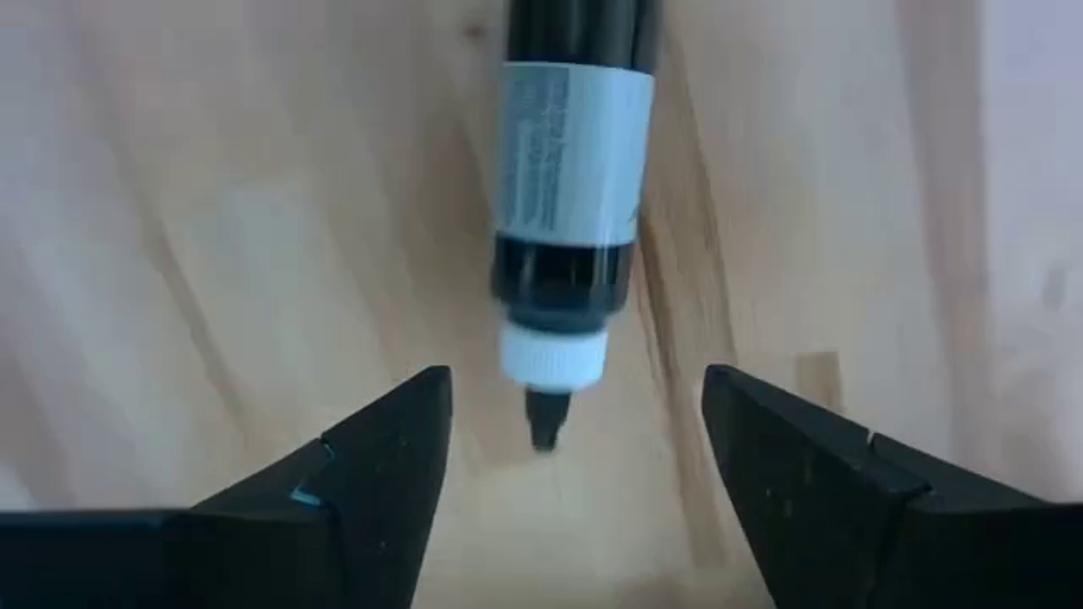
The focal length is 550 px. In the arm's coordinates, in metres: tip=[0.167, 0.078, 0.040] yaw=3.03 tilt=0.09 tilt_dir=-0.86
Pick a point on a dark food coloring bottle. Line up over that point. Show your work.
Dark food coloring bottle: pixel (577, 93)
Where the gripper would land: (590, 350)
Gap right in the image ≈ -0.004 m
Gap up in the image ≈ 0.058 m
Image right, in the arm's axes = (cos(yaw), sin(yaw)) = (cos(3.03), sin(3.03)) = (-0.994, 0.111)
Image up, in the arm's axes = (-sin(yaw), cos(yaw)) = (-0.111, -0.994)
Move = gap right × image right + gap up × image up = -0.004 × (-0.994, 0.111) + 0.058 × (-0.111, -0.994) = (-0.002, -0.058) m
New position = tip + move = (0.167, 0.078) + (-0.002, -0.058) = (0.165, 0.020) m
Length of the move = √((-0.002)² + (-0.058)²) = 0.058 m
Lined up before moving (within 0.02 m)? 0.058 ≥ 0.02, so no
